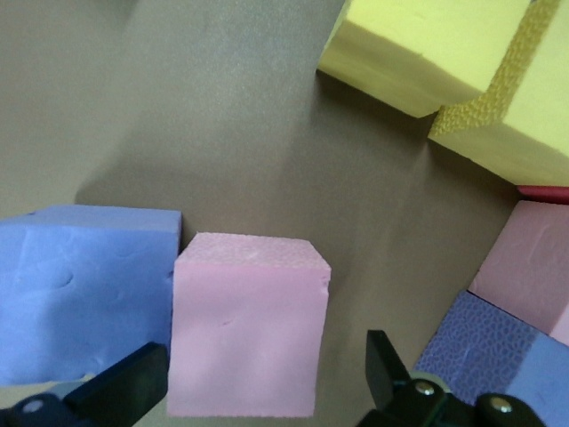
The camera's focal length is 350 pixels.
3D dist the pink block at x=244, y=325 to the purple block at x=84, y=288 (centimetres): 6.1
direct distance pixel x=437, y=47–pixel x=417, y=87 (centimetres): 2.5
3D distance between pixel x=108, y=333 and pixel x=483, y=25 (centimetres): 18.2
